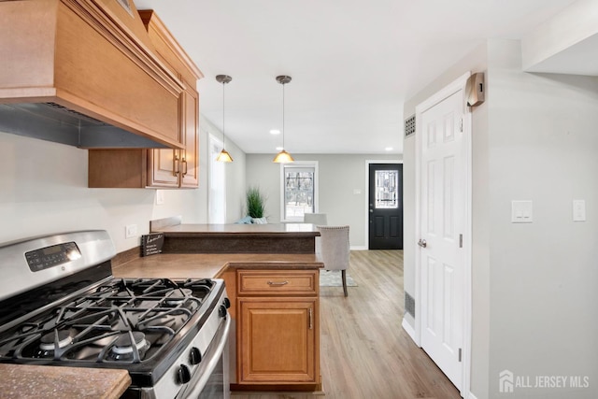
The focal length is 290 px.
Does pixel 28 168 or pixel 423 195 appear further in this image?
pixel 423 195

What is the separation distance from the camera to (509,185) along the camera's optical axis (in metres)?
1.68

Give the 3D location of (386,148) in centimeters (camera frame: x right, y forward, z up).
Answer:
(179, 589, 105)

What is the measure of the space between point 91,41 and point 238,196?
500cm

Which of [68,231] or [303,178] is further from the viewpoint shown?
[303,178]

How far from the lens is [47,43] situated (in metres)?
0.70

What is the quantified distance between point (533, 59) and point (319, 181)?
5.19 metres

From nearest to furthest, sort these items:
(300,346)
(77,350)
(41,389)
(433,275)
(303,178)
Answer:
(41,389)
(77,350)
(300,346)
(433,275)
(303,178)

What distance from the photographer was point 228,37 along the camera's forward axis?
1.71 metres

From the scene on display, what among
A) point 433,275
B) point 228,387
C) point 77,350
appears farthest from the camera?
point 433,275

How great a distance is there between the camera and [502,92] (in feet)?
5.49

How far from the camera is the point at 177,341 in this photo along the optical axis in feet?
2.70

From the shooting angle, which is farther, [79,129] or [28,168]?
[79,129]

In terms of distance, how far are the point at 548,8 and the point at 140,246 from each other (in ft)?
8.78

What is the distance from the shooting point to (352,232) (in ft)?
22.0

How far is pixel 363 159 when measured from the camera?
6723mm

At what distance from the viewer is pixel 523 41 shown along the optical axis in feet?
5.46

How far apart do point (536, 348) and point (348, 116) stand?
2.72 m

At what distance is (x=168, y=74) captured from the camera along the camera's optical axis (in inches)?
49.0

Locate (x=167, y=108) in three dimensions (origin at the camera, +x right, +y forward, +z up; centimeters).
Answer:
(-59, 129, 41)

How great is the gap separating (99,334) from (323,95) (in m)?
2.47

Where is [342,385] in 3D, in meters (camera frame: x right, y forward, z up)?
(0.30, 1.99, -1.28)

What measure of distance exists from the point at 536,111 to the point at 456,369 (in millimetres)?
1722
